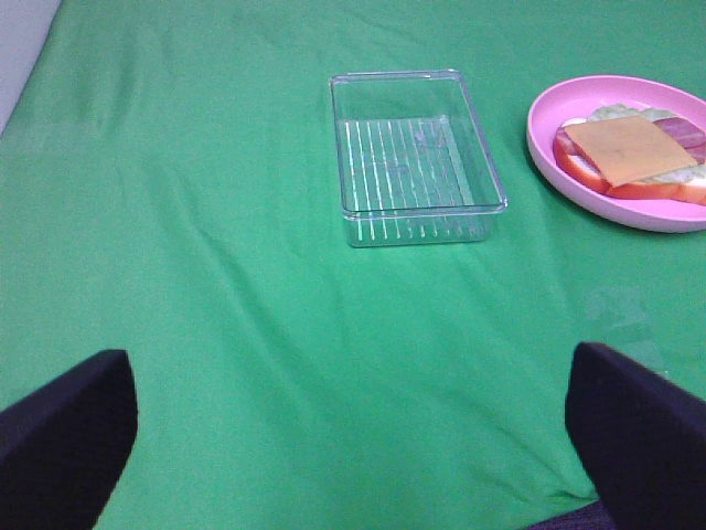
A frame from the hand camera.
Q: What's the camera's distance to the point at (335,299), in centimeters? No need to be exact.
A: 43 cm
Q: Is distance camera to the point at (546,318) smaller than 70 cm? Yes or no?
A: Yes
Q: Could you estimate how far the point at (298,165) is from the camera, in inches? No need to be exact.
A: 21 in
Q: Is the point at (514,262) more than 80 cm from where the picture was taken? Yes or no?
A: No
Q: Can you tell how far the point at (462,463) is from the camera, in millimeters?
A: 352 mm
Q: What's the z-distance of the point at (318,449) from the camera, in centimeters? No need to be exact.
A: 35 cm
